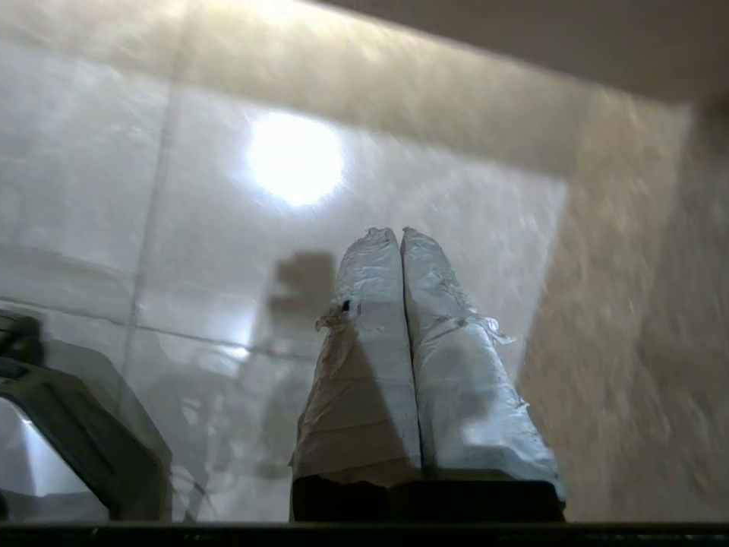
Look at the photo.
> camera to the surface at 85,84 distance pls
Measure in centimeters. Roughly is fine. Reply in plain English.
The surface at 85,84 is at a depth of 61 centimeters.
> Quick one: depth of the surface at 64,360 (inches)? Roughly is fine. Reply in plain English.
The depth of the surface at 64,360 is 26 inches.
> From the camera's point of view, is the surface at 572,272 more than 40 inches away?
No.
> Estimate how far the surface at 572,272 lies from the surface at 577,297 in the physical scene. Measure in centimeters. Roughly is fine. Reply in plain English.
Measured in 3D, the distance from the surface at 577,297 to the surface at 572,272 is 4 centimeters.
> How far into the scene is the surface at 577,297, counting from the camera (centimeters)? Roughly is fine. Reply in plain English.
The z-distance from the camera to the surface at 577,297 is 63 centimeters.
